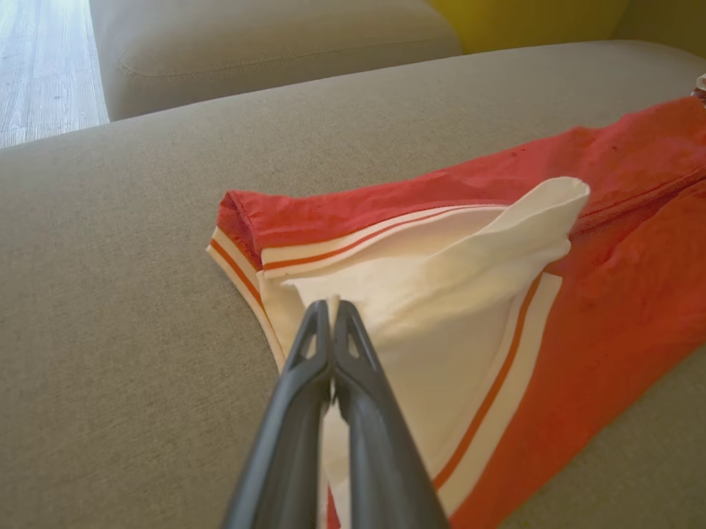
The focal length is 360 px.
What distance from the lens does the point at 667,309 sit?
0.197 meters

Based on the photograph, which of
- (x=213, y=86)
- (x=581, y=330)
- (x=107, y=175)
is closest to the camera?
(x=581, y=330)

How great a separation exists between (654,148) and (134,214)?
37.6cm

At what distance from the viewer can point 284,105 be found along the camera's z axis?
12.29 inches

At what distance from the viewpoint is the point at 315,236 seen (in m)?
0.184

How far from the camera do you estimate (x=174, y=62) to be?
44.0 cm

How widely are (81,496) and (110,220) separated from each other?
0.151 m

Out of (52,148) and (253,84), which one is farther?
(253,84)

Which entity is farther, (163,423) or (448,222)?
(448,222)

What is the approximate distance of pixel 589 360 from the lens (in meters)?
0.174

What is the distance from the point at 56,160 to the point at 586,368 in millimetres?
364

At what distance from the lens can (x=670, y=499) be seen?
0.161 m

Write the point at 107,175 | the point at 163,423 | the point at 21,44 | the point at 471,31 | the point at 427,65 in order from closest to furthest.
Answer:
the point at 163,423 < the point at 107,175 < the point at 427,65 < the point at 471,31 < the point at 21,44

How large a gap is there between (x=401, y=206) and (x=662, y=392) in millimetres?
160

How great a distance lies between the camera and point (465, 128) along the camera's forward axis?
296mm

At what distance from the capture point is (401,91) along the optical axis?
0.336 meters

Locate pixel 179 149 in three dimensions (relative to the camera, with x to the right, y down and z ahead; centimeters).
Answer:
(-13.2, -8.8, 26.2)

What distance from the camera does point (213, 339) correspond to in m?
0.171

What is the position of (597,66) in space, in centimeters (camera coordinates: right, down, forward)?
(29.0, -23.5, 42.7)

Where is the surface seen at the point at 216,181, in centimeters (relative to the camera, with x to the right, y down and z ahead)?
(-9.3, -5.6, 23.8)

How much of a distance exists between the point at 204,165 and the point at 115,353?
142 mm

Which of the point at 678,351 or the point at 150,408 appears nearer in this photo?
the point at 150,408

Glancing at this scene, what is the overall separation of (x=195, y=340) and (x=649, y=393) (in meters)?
0.222
